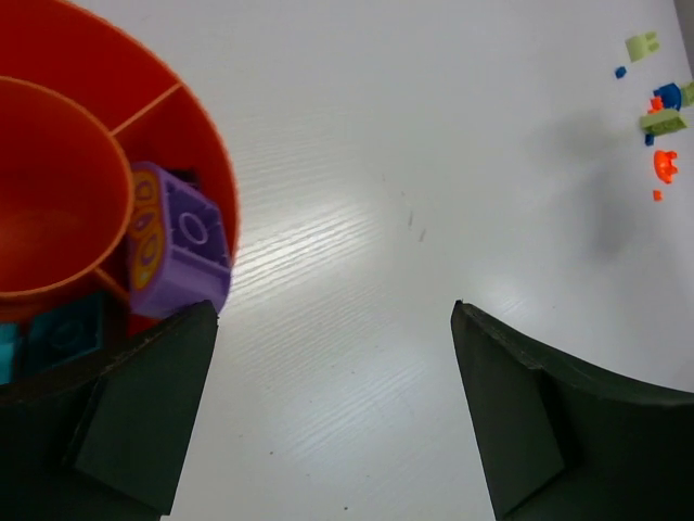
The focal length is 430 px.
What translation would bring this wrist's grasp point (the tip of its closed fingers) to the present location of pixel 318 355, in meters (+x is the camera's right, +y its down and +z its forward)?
(-0.016, 0.047, 0.147)

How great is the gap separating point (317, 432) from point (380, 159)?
0.692 ft

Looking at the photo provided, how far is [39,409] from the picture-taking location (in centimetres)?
6.7

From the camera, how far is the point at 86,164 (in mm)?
154

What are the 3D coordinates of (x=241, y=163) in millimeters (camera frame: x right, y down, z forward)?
(-72, -64, 278)

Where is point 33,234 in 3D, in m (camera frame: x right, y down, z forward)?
(-0.148, -0.012, 0.195)

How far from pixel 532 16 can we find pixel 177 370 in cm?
54.8

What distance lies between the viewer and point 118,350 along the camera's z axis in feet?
0.330

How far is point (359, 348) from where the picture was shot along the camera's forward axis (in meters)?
0.314

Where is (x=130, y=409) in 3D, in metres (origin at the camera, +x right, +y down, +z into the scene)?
(-0.049, 0.033, 0.094)

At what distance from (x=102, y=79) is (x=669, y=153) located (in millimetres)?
780

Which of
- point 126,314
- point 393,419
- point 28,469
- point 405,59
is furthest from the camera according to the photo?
point 405,59

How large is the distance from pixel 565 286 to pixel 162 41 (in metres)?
0.443

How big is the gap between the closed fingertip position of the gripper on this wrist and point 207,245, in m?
0.055

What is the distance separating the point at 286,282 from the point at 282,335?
3.6 centimetres

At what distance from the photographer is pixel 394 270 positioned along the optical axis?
0.339m

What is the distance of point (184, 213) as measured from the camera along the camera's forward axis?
0.505ft

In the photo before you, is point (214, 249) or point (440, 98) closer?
point (214, 249)

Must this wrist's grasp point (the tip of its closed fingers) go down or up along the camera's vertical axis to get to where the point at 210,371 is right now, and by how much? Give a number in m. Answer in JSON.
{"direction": "down", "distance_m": 0.048}

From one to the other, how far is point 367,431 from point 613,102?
0.554m

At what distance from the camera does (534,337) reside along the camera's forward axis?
430 mm

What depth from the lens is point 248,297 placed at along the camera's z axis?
27.3 cm

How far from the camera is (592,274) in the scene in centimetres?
50.3

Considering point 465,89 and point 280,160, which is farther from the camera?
point 465,89

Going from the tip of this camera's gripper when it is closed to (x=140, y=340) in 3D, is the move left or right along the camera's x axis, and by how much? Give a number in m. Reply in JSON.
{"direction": "left", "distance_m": 0.047}

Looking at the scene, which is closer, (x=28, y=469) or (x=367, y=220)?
(x=28, y=469)

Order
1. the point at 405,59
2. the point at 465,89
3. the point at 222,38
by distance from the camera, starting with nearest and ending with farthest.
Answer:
the point at 222,38 < the point at 405,59 < the point at 465,89
